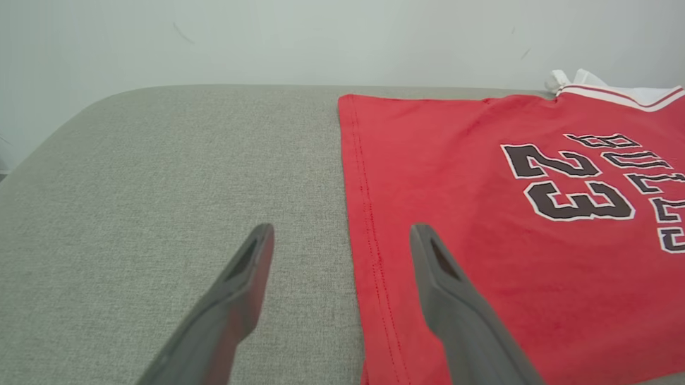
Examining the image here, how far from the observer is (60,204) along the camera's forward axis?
0.853 feet

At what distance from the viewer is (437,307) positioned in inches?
3.25

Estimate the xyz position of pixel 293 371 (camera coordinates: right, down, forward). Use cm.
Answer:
(-2.5, 9.1, 17.3)

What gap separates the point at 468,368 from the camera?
0.07 metres

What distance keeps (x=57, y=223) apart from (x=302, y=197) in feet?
0.59

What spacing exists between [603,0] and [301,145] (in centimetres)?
54.4

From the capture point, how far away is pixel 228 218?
24.0 cm

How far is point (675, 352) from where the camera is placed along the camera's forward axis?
0.18 metres

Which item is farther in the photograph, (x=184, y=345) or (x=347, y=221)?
(x=347, y=221)

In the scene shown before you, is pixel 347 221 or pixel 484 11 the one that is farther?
pixel 484 11

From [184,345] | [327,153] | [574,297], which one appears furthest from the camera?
[327,153]

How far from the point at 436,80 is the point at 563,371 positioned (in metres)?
0.51

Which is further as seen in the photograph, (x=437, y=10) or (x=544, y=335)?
(x=437, y=10)

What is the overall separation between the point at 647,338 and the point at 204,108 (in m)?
0.40

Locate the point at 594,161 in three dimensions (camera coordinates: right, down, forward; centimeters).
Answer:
(21.6, -2.7, 29.5)

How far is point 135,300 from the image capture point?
0.647 feet

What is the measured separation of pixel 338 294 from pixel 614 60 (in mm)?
659

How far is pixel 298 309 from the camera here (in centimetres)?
19.4

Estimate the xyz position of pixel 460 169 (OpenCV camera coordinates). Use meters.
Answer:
(0.093, -0.018, 0.274)

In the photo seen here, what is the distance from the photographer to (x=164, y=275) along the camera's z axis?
0.21m

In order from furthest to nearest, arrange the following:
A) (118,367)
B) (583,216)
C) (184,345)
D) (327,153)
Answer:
(327,153) > (583,216) > (118,367) > (184,345)

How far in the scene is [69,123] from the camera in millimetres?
385

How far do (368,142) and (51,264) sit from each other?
247 mm
